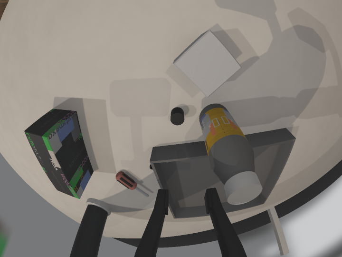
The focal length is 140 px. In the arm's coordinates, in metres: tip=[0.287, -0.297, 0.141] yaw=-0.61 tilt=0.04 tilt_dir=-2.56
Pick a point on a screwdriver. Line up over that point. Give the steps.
Screwdriver: at (128, 182)
Where the gripper would land: (183, 123)
Gap right in the picture: about -0.107 m
Gap up in the picture: about -0.130 m
Picture right, in the arm's axes = (cos(yaw), sin(yaw)) = (cos(-0.61), sin(-0.61)) = (0.820, -0.573)
Picture up, in the arm's axes = (-sin(yaw), cos(yaw)) = (0.573, 0.820)
Move = gap right * picture right + gap up * picture up = -0.107 * (0.820, -0.573) + (-0.130) * (0.573, 0.820) = (-0.162, -0.045) m
Goal = tip + move = (0.287, -0.297) + (-0.162, -0.045) = (0.125, -0.342) m
Distance to move = sqrt((-0.162)^2 + (-0.045)^2) = 0.168 m
Lined up to begin with (within 0.02 m)? 0.168 >= 0.02, so no
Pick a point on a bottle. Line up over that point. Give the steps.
Bottle: at (229, 155)
Where the gripper would land: (183, 123)
Gap right in the picture: about 0.035 m
Gap up in the picture: about 0.026 m, after correcting for the viewing angle (in raw pixels, the point is below the landing spot)
Picture right, in the arm's axes = (cos(yaw), sin(yaw)) = (cos(-0.61), sin(-0.61)) = (0.820, -0.573)
Picture up, in the arm's axes = (-sin(yaw), cos(yaw)) = (0.573, 0.820)
Move = gap right * picture right + gap up * picture up = 0.035 * (0.820, -0.573) + 0.026 * (0.573, 0.820) = (0.044, 0.001) m
Goal = tip + move = (0.287, -0.297) + (0.044, 0.001) = (0.331, -0.296) m
Distance to move = sqrt(0.044^2 + 0.001^2) = 0.044 m
Lined up to begin with (within 0.02 m)? 0.044 >= 0.02, so no
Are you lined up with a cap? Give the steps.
Cap: at (177, 116)
Where the gripper would land: (183, 123)
Gap right in the picture: about -0.009 m
Gap up in the picture: about 0.020 m
Picture right, in the arm's axes = (cos(yaw), sin(yaw)) = (cos(-0.61), sin(-0.61)) = (0.820, -0.573)
Picture up, in the arm's axes = (-sin(yaw), cos(yaw)) = (0.573, 0.820)
Move = gap right * picture right + gap up * picture up = -0.009 * (0.820, -0.573) + 0.020 * (0.573, 0.820) = (0.004, 0.022) m
Goal = tip + move = (0.287, -0.297) + (0.004, 0.022) = (0.291, -0.275) m
Distance to move = sqrt(0.004^2 + 0.022^2) = 0.022 m
Lined up (within 0.02 m)? 0.022 >= 0.02, so no
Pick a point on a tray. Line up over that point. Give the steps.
Tray: at (201, 176)
Where the gripper would land: (183, 123)
Gap right in the picture: about 0.040 m
Gap up in the picture: about -0.121 m
Picture right, in the arm's axes = (cos(yaw), sin(yaw)) = (cos(-0.61), sin(-0.61)) = (0.820, -0.573)
Picture up, in the arm's axes = (-sin(yaw), cos(yaw)) = (0.573, 0.820)
Move = gap right * picture right + gap up * picture up = 0.040 * (0.820, -0.573) + (-0.121) * (0.573, 0.820) = (-0.037, -0.122) m
Goal = tip + move = (0.287, -0.297) + (-0.037, -0.122) = (0.250, -0.419) m
Distance to move = sqrt((-0.037)^2 + (-0.122)^2) = 0.127 m
Lined up to begin with (within 0.02 m)? 0.127 >= 0.02, so no
